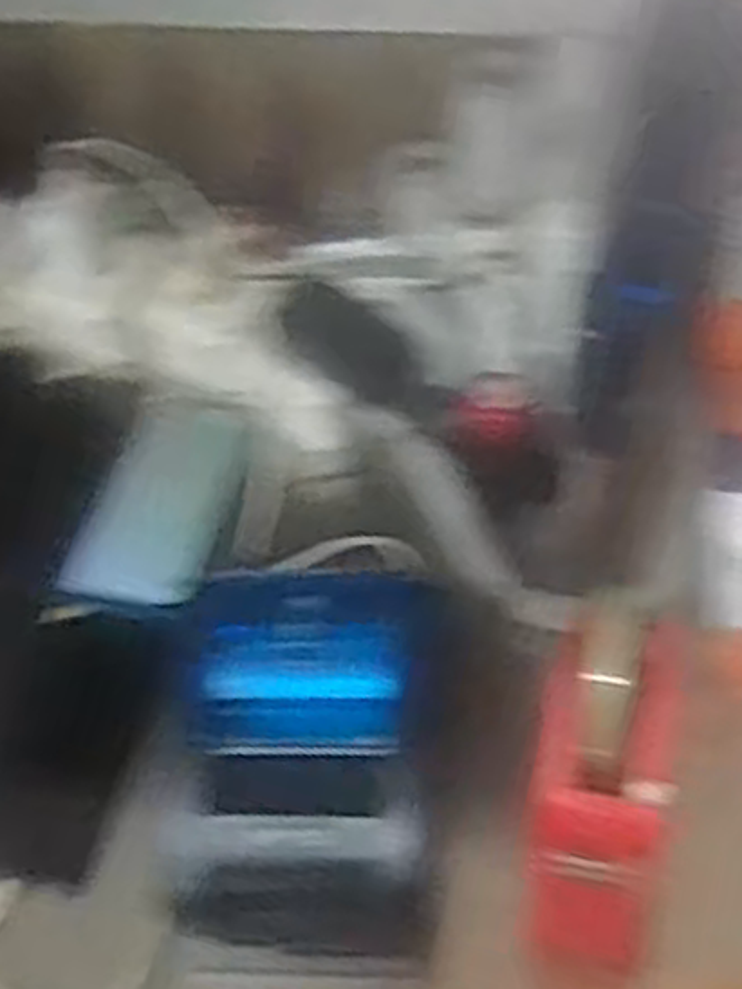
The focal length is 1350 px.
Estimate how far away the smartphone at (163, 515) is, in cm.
81.9
